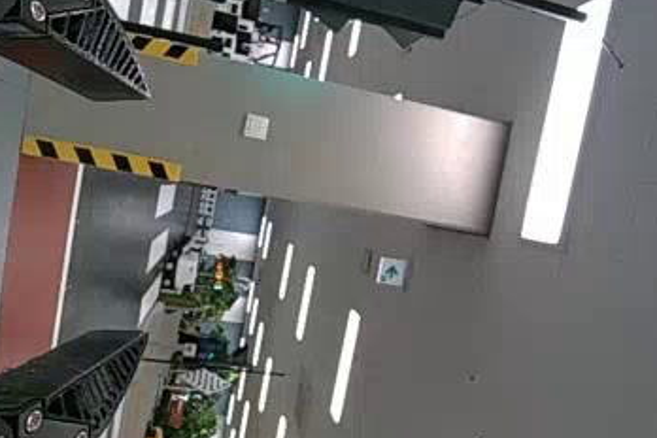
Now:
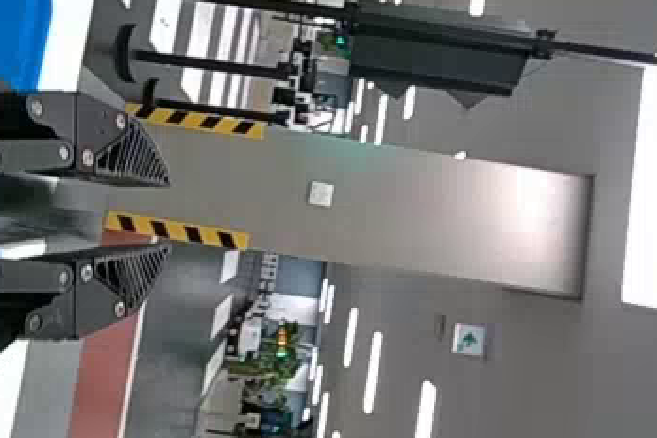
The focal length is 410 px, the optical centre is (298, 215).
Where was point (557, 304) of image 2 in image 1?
[469, 240]
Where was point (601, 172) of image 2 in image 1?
[517, 120]
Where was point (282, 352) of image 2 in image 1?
[219, 285]
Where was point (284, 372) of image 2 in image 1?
[220, 305]
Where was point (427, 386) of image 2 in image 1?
[352, 314]
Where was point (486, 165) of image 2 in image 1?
[418, 106]
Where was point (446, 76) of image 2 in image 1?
[385, 12]
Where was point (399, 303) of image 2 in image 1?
[332, 239]
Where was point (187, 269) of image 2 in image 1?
[120, 201]
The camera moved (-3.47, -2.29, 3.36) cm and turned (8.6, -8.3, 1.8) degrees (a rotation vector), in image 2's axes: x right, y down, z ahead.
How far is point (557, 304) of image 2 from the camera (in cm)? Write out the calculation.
Same point in image 1: (469, 240)
Lens distortion: small
With the camera's turn undone = (469, 240) rotated by (-8.6, 8.3, -1.8) degrees = (550, 300)
Parallax in x = 550 - 557 = -7 px, too small to triangulate
Depth by eye ≈ 243.8 cm
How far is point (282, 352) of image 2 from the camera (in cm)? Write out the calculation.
Same point in image 1: (219, 285)
Lens distortion: small
With the camera's turn undone = (219, 285) rotated by (-8.6, 8.3, -1.8) degrees = (281, 350)
Parallax in y = 350 - 352 = -2 px, too small to triangulate
Depth by eye ≈ 940.2 cm
